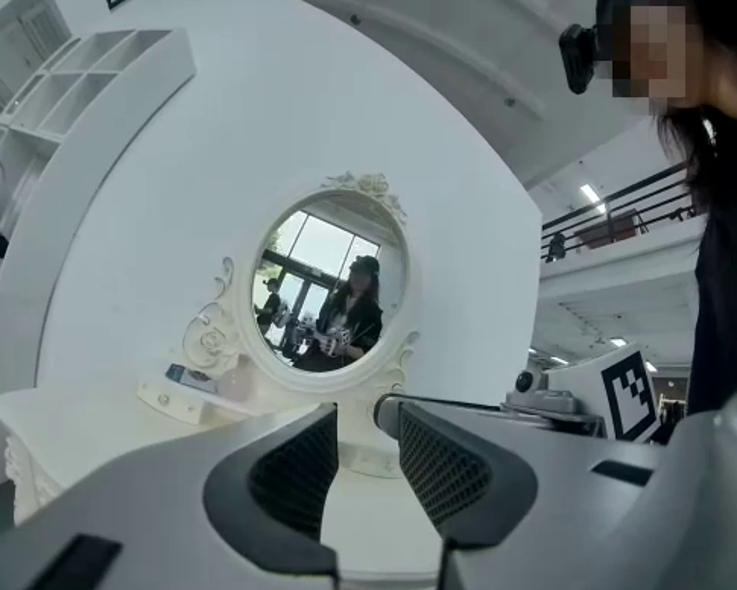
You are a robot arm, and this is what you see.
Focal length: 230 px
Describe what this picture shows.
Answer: A gripper's two dark textured jaws point toward a white dressing table with an ornate oval mirror, while a person with dark hair stands at the right.
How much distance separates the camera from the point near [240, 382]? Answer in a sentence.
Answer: The point near [240, 382] has a depth from the camera of 50.8 cm.
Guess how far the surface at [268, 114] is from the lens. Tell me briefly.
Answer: The depth of the surface at [268, 114] is 68.2 cm.
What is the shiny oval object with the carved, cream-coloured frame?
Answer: It is a mirror.
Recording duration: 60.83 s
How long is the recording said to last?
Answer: The recording lasts 60.83 s.
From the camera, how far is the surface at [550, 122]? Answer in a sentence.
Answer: The camera is separated from the surface at [550, 122] by 292.1 cm.
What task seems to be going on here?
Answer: Using a gripper at a dressing table
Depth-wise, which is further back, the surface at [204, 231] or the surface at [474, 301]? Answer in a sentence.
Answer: Of the two, the surface at [204, 231] and the surface at [474, 301], the farther is the surface at [474, 301].
